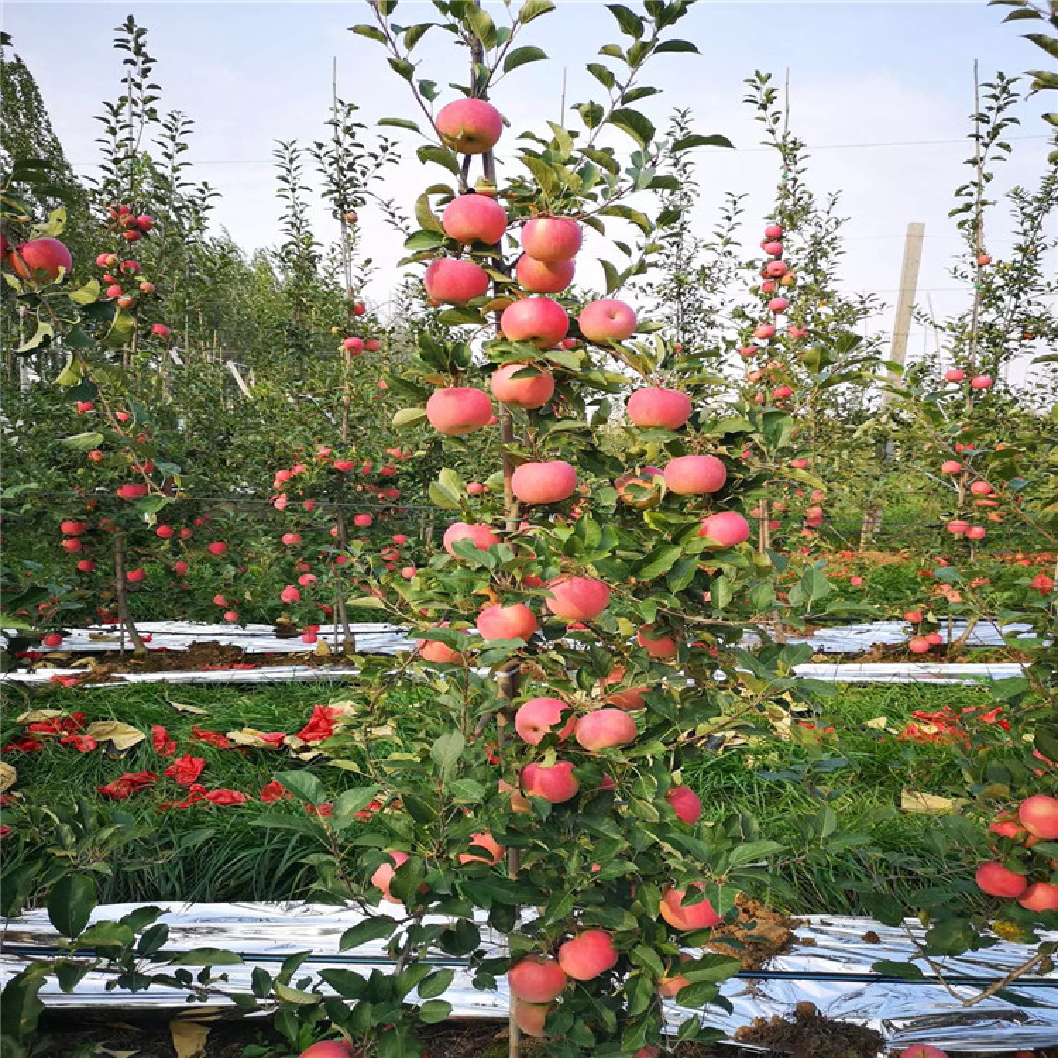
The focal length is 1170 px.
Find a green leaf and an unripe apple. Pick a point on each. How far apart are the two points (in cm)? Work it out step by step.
Green leaf: at (71, 903), depth ≈ 135.9 cm
Unripe apple: at (470, 126), depth ≈ 149.1 cm
Difference in the image plane ≈ 105.3 cm
Depth difference = 149.1 − 135.9 = 13.2 cm
Distance = √(difference in the image plane² + depth difference²) = √(105.3² + 13.2²) = 106.1 cm
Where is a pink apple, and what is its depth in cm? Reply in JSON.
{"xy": [535, 322], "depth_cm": 146.0}
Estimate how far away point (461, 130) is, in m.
1.491
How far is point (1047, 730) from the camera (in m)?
1.764
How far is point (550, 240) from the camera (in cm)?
146.5
